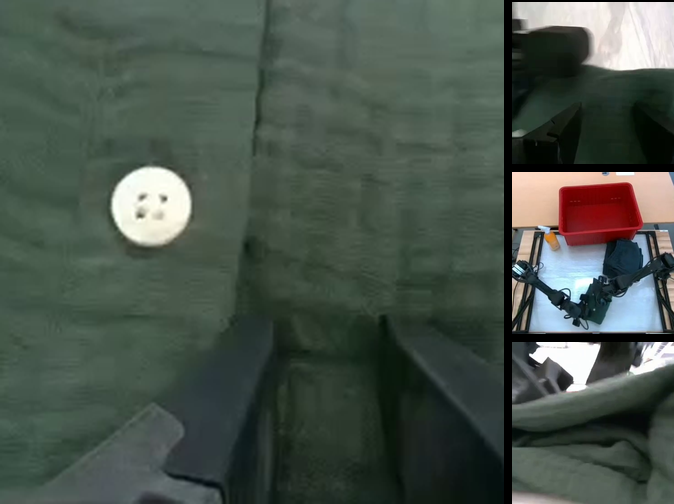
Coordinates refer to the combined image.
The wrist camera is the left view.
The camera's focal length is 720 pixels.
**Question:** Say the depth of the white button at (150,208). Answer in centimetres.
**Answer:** 12.9cm

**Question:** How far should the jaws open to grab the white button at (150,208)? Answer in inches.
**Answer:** 0.6in

